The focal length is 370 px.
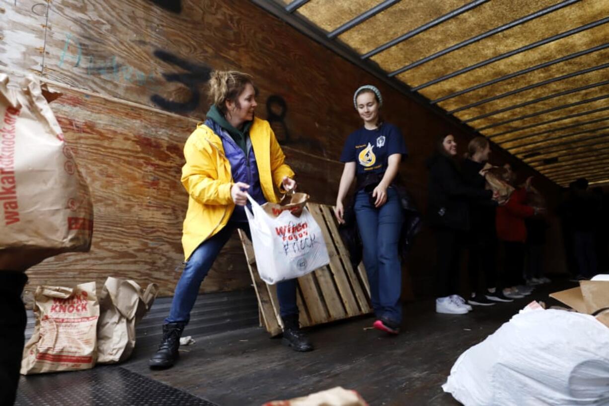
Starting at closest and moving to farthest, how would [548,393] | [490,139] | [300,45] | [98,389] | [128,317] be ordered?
[548,393], [98,389], [128,317], [300,45], [490,139]

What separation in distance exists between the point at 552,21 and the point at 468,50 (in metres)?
0.88

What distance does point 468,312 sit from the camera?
3.62m

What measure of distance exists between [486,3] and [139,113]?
3.53m

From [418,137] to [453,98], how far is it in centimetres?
85

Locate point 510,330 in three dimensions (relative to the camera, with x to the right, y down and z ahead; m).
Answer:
(0.76, 0.47, 1.37)

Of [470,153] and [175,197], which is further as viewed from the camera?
[470,153]

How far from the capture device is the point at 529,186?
5.79 m

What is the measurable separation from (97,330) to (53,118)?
1.45 metres

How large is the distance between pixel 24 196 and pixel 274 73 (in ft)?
10.5

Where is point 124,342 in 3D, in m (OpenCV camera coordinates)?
(-1.00, 0.78, 2.07)

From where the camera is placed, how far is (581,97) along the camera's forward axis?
5723 millimetres

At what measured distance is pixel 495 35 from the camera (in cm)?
434

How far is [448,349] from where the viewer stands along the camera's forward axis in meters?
2.33

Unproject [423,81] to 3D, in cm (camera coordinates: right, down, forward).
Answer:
(174, -177, 541)

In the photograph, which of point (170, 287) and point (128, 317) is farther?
point (170, 287)

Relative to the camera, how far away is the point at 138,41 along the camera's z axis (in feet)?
9.15

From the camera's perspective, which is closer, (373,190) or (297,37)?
(373,190)

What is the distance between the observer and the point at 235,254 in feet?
10.6

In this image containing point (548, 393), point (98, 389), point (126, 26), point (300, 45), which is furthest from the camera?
point (300, 45)

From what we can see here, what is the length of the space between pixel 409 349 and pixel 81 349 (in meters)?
1.87

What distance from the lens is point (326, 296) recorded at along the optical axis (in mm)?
3309

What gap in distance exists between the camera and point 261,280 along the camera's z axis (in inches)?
116
